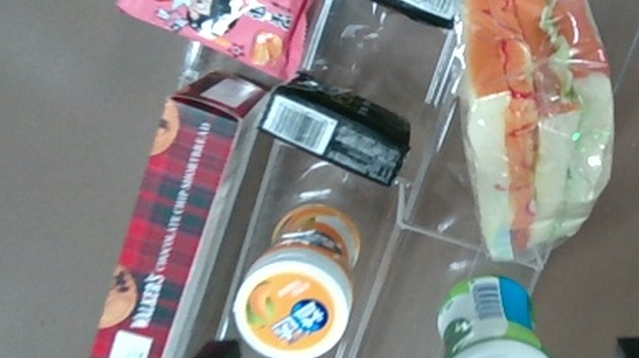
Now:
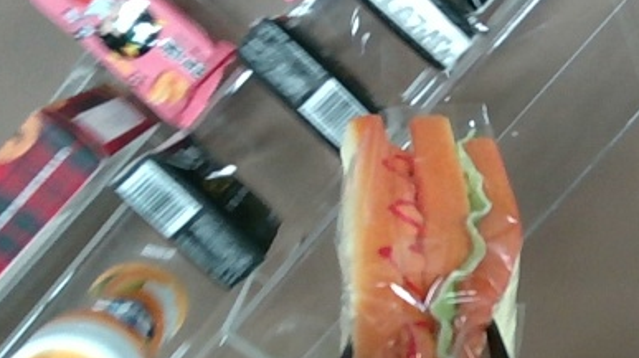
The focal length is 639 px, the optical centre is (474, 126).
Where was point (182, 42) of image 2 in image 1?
[261, 0]
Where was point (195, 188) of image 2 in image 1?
[327, 107]
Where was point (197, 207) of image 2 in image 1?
[334, 120]
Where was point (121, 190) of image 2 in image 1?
[267, 125]
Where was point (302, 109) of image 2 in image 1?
out of view
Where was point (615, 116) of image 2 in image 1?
out of view
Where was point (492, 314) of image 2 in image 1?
moved
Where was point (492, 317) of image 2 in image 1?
moved
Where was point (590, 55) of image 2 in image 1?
out of view
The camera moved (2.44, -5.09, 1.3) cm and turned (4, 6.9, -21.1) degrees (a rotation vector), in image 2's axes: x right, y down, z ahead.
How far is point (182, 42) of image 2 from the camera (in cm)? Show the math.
Same point in image 1: (261, 0)
Lens distortion: small
Corrected for the turn = (261, 0) rotated by (-4, -6.9, 21.1) degrees = (232, -44)
Parallax in y = -44 - 42 = -86 px
Pixels from centre = -44 - 126 = -170 px
Depth = (focal length * move down - pixels from centre * move ahead) / parallax = (639 * (-5.09) - (-170) * 1.3) / (-86) = (-3252.51 - (-221)) / (-86) = -3031.51 / (-86) = 35.3 cm
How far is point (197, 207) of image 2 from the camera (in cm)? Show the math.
Same point in image 1: (334, 120)
Lens distortion: small
Corrected for the turn = (334, 120) rotated by (-4, -6.9, 21.1) degrees = (257, 98)
Parallax in y = 98 - 207 = -109 px
Pixels from centre = 98 - 126 = -28 px
Depth = (focal length * move down - pixels from centre * move ahead) / parallax = (639 * (-5.09) - (-28) * 1.3) / (-109) = (-3252.51 - (-36.4)) / (-109) = -3216.11 / (-109) = 29.5 cm
